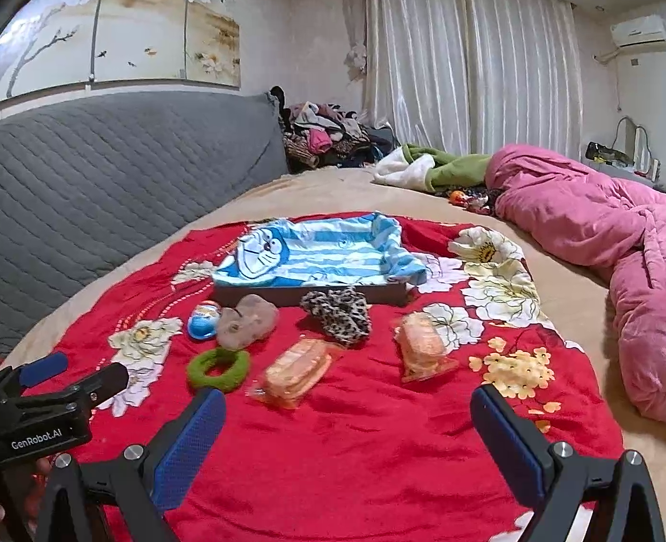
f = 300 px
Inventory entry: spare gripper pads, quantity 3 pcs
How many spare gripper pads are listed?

3 pcs

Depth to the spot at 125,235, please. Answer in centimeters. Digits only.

75.1

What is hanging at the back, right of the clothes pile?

It is a pale, silvery curtain.

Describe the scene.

This is a bedroom with a large bed that has a grey quilted headboard and a red floral cloth spread over it. On the cloth are a shallow box lined with blue and white striped fabric, two packaged food items, a green ring and a few other small things. A pink quilt lies to the right, clothes are piled at the back, and black gripper jaws with blue pads reach in from the front.

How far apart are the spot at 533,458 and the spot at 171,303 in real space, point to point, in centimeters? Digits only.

52.3

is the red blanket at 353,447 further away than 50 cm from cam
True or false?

false

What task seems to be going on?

Grippers appear to be set up to handle the small items laid out on the bed, perhaps to put them in the cloth-lined box.

